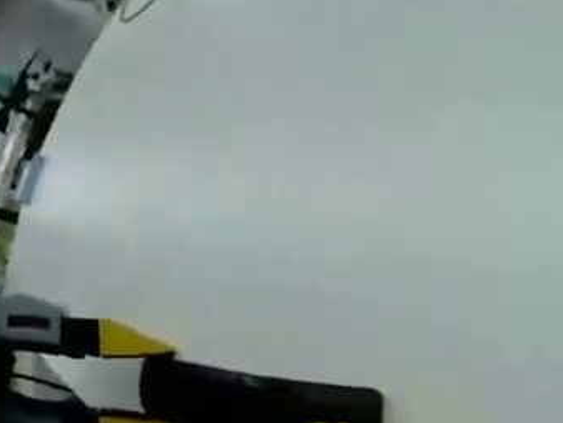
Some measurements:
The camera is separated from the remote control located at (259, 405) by 138 mm.
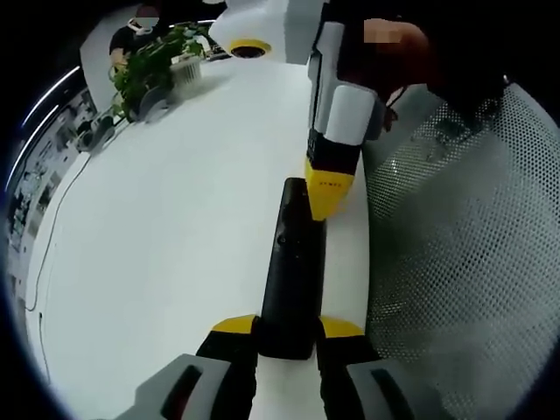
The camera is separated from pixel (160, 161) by 219 mm.
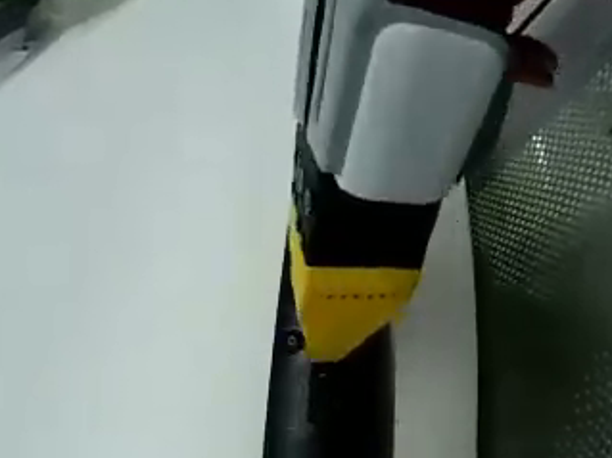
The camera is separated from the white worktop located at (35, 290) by 165 mm.
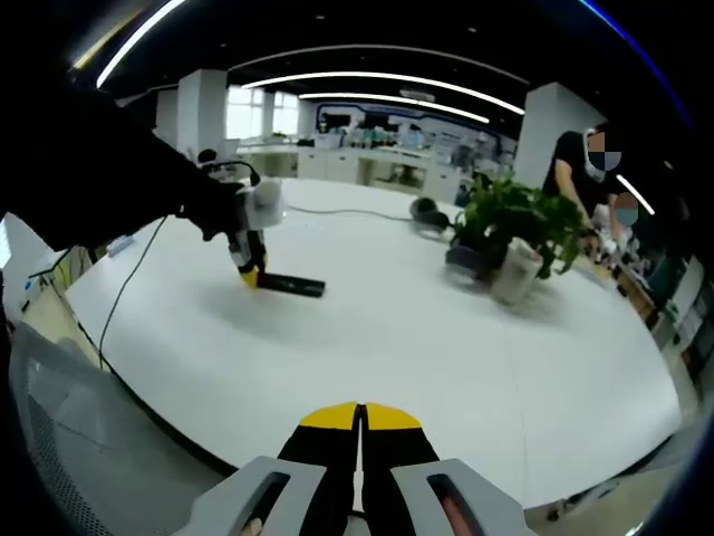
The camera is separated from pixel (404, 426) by 79 mm.
